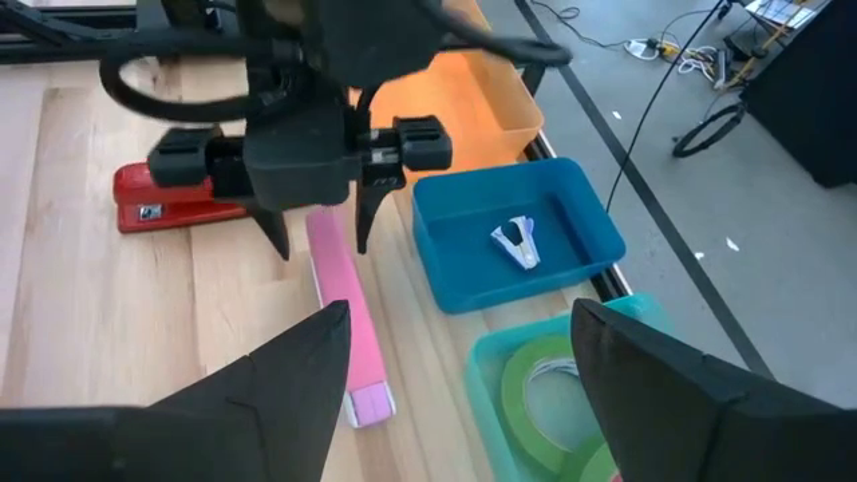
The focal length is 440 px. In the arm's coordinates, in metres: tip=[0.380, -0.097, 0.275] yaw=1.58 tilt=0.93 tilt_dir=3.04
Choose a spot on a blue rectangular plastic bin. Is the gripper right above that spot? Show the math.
Blue rectangular plastic bin: pixel (462, 255)
Where the gripper would land: (384, 453)
Gap right in the image ≈ 0.072 m
Gap up in the image ≈ 0.190 m
Image right, in the arm's axes = (cos(yaw), sin(yaw)) = (cos(1.58), sin(1.58)) = (-0.009, 1.000)
Image up, in the arm's axes = (-sin(yaw), cos(yaw)) = (-1.000, -0.009)
Move = gap right × image right + gap up × image up = 0.072 × (-0.009, 1.000) + 0.190 × (-1.000, -0.009) = (-0.191, 0.070) m
Target = tip + move = (0.380, -0.097) + (-0.191, 0.070) = (0.189, -0.027) m
Distance to move = √((-0.191)² + 0.070²) = 0.203 m
Lined up (within 0.02 m)? 0.203 ≥ 0.02, so no
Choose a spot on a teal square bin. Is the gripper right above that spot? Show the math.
Teal square bin: pixel (564, 390)
Where the gripper would land: (384, 453)
Gap right in the image ≈ 0.162 m
Gap up in the image ≈ 0.055 m
Image right, in the arm's axes = (cos(yaw), sin(yaw)) = (cos(1.58), sin(1.58)) = (-0.009, 1.000)
Image up, in the arm's axes = (-sin(yaw), cos(yaw)) = (-1.000, -0.009)
Move = gap right × image right + gap up × image up = 0.162 × (-0.009, 1.000) + 0.055 × (-1.000, -0.009) = (-0.056, 0.162) m
Target = tip + move = (0.380, -0.097) + (-0.056, 0.162) = (0.324, 0.065) m
Distance to move = √((-0.056)² + 0.162²) = 0.171 m
Lined up (within 0.02 m)? 0.171 ≥ 0.02, so no
